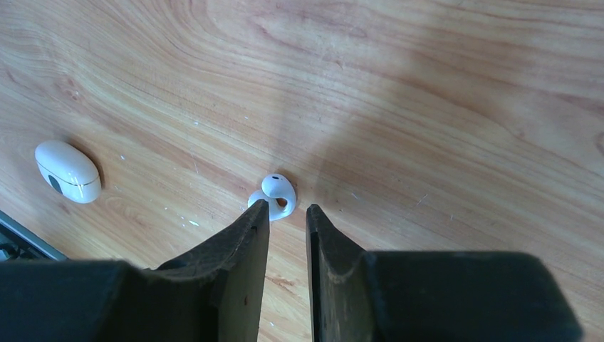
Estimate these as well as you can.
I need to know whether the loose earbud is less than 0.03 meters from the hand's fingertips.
yes

